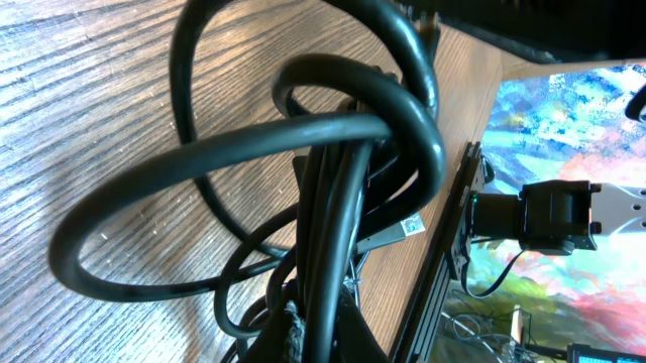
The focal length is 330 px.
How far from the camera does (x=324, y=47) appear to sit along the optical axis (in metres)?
0.235

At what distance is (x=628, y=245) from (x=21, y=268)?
1456 mm

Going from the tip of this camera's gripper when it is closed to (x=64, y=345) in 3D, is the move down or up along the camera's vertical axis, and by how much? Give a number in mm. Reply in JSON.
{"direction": "down", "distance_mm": 25}

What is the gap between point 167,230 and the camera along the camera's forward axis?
0.146m

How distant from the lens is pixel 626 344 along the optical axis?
1.347 m

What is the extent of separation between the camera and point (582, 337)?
1436mm

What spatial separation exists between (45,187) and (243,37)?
116mm

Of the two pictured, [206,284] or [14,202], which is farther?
[206,284]

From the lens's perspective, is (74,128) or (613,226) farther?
(613,226)

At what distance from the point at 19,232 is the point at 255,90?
0.121 metres

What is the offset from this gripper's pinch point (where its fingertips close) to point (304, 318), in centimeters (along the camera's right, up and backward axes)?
(-0.3, 0.5, 2.6)

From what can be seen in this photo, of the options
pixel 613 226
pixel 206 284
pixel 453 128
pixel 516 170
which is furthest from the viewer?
pixel 516 170

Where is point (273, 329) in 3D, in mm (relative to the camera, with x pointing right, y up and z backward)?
(-10, -29, -64)

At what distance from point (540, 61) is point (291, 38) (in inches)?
5.44

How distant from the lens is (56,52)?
0.368 ft

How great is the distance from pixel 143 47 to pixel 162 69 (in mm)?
10

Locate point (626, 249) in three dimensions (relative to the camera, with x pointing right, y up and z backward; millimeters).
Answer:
(995, -222, -1067)

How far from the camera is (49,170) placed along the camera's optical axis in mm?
112

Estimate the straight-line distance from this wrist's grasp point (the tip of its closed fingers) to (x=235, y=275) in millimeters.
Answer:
74

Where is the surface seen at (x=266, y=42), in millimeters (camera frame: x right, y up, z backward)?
(-33, 81, -191)

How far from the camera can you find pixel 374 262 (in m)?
0.307

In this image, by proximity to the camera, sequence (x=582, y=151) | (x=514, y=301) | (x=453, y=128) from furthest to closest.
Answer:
(x=514, y=301) > (x=582, y=151) > (x=453, y=128)

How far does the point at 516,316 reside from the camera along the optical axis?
4.711 ft

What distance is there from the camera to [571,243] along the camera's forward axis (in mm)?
366

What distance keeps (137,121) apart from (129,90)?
1.3 cm

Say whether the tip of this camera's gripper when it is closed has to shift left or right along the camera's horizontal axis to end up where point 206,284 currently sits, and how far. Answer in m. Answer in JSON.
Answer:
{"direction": "left", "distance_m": 0.054}
